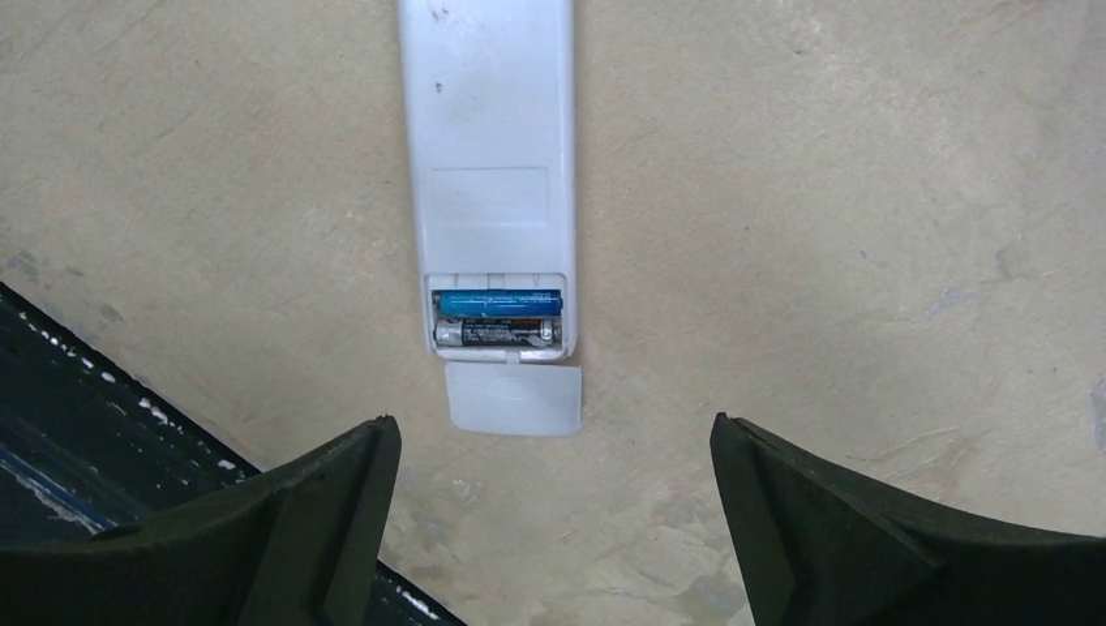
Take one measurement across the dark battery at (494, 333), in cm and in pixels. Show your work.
True span ≈ 4.3 cm
Edge pixels: (434, 333), (556, 333)
Span in the image = 556 - 434 = 122 px
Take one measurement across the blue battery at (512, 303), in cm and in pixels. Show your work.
True span ≈ 4.4 cm
Edge pixels: (436, 303), (561, 303)
Span in the image = 561 - 436 = 125 px
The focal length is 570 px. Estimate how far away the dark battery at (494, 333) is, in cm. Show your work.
Depth = focal length × true span / span in the image = 570 × 4.3 / 122 = 20.1 cm
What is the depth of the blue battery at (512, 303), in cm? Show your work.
Depth = focal length × true span / span in the image = 570 × 4.4 / 125 = 20.1 cm
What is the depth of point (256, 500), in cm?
8.6
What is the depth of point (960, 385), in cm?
20.9
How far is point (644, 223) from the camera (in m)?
0.201
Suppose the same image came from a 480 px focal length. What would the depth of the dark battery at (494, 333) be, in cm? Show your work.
Depth = focal length × true span / span in the image = 480 × 4.3 / 122 = 16.9 cm
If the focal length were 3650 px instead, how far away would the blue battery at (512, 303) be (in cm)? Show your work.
Depth = focal length × true span / span in the image = 3650 × 4.4 / 125 = 128.5 cm
